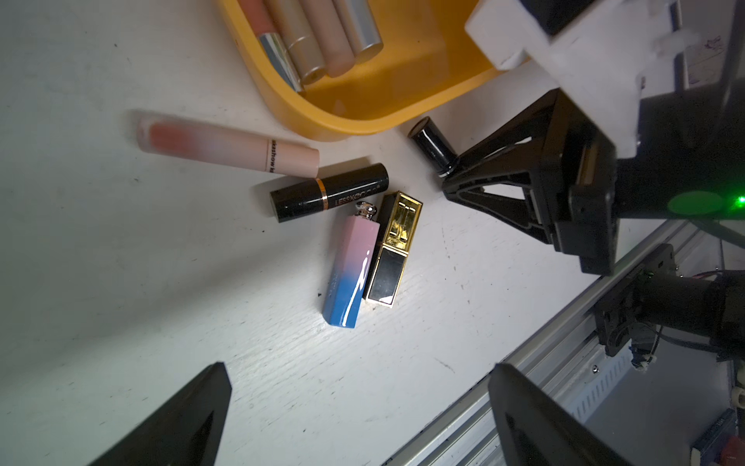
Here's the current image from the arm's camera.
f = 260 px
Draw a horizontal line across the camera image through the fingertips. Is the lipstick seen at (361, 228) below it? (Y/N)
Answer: N
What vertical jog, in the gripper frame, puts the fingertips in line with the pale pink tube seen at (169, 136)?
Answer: up 6.7 centimetres
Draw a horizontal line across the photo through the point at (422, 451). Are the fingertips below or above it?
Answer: above
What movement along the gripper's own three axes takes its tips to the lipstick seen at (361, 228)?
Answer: left 0.5 centimetres, up 1.0 centimetres, forward 9.3 centimetres
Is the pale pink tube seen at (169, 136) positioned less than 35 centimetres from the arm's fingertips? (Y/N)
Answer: Y
